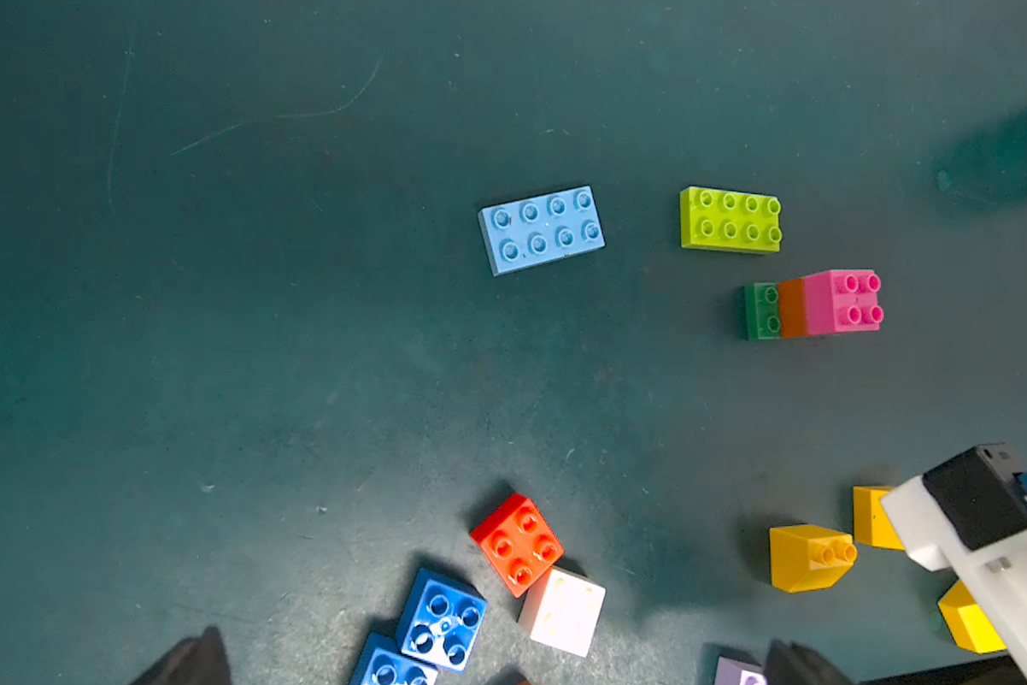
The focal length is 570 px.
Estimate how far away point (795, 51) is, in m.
0.37
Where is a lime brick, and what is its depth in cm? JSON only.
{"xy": [730, 219], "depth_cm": 32.8}
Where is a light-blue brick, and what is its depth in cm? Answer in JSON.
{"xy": [540, 229], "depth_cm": 29.5}
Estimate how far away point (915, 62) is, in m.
0.40
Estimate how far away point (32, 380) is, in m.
0.23
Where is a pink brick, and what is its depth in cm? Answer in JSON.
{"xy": [843, 300], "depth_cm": 30.4}
